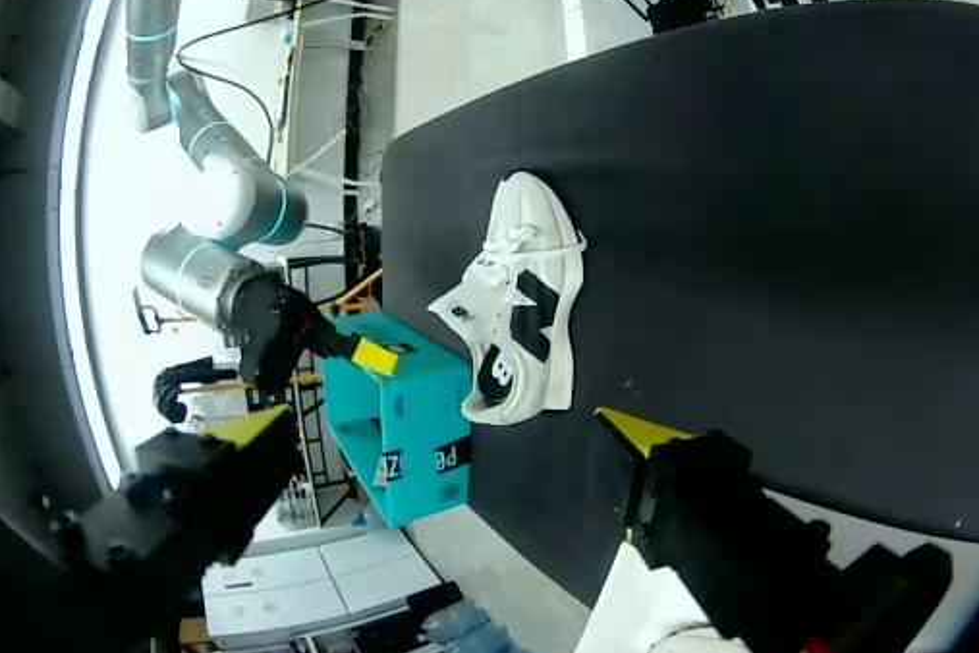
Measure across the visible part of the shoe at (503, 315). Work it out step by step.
Physical size ≈ 28.1 cm
Edges: (494, 424), (516, 172)
Size in pixels = √((516 − 494)² + (424 − 172)²) = 253 px
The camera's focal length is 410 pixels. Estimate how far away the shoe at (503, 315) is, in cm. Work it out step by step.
Distance from the camera = focal length × physical size ÷ size in pixels = 410 × 28.1 ÷ 253 = 45.5 cm
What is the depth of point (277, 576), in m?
2.381
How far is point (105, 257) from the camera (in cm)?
240.5
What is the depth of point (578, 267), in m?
0.421
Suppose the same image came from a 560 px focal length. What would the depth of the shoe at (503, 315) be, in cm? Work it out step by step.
Distance from the camera = focal length × physical size ÷ size in pixels = 560 × 28.1 ÷ 253 = 62.2 cm
